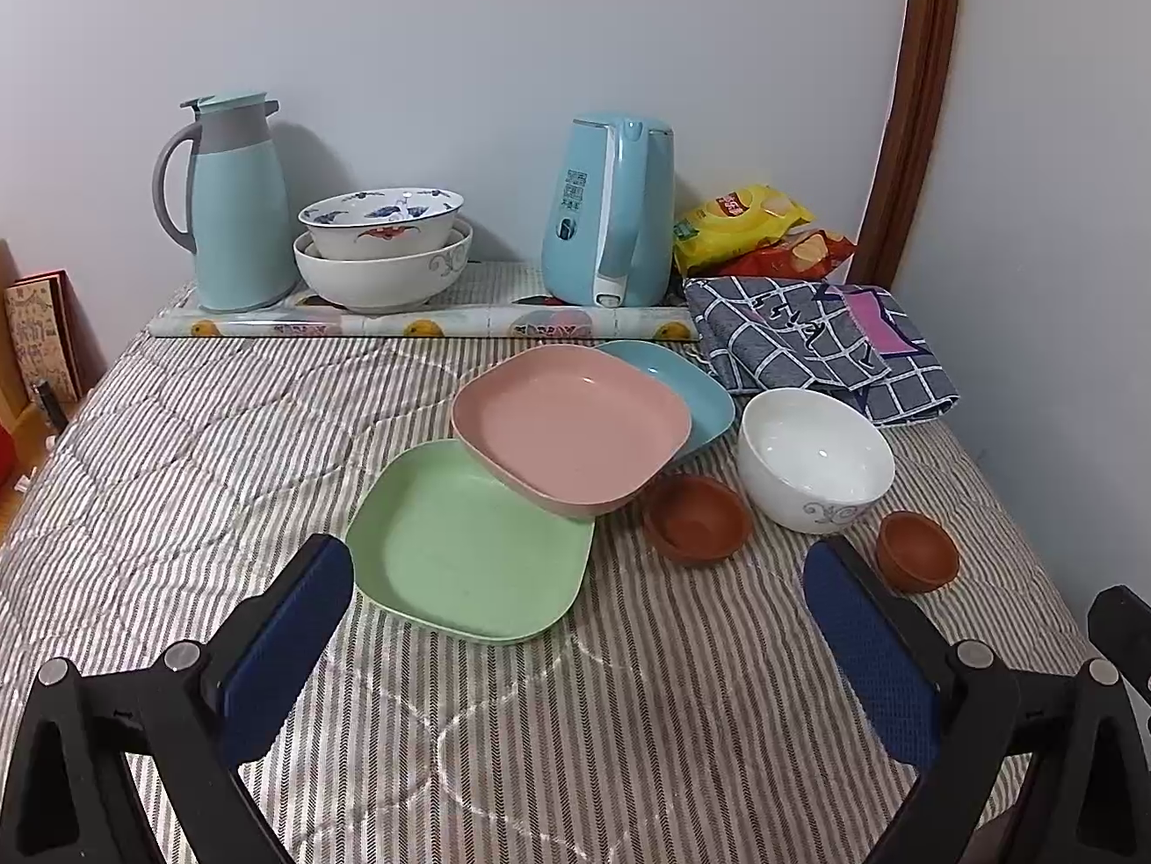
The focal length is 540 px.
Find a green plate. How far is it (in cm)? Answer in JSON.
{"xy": [471, 553], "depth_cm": 32.3}
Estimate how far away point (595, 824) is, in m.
0.20
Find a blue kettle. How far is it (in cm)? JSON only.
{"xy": [611, 210], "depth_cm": 46.0}
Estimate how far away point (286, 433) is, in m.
0.39
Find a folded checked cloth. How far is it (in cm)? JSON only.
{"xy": [818, 337], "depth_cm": 50.8}
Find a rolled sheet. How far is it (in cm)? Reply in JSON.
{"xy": [423, 326], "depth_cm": 50.1}
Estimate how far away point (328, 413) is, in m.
0.41
